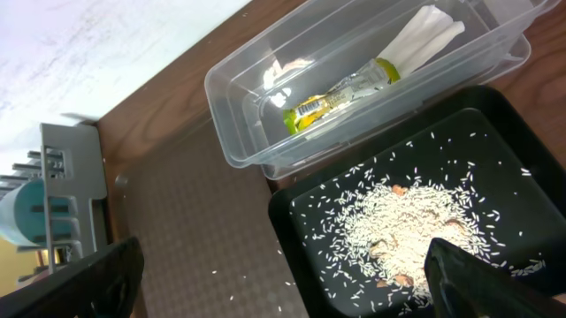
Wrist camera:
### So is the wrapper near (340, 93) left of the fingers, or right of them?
right

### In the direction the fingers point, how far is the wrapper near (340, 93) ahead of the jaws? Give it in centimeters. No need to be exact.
25 cm

